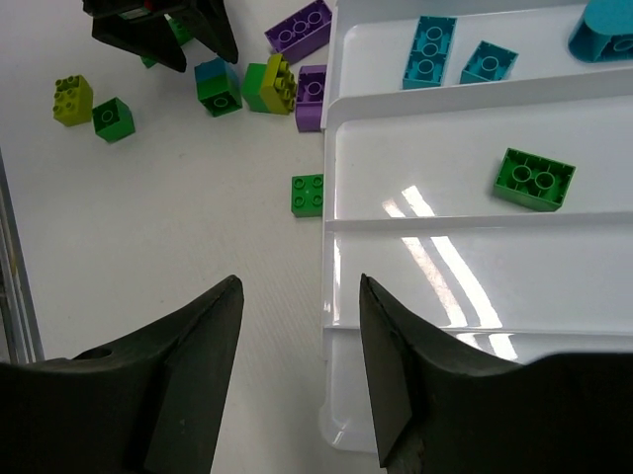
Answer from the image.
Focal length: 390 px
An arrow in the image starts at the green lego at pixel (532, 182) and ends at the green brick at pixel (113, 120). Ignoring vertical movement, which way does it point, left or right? left
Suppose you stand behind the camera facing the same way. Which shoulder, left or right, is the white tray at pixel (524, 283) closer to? right
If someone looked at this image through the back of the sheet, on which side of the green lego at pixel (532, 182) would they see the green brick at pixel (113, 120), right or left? right
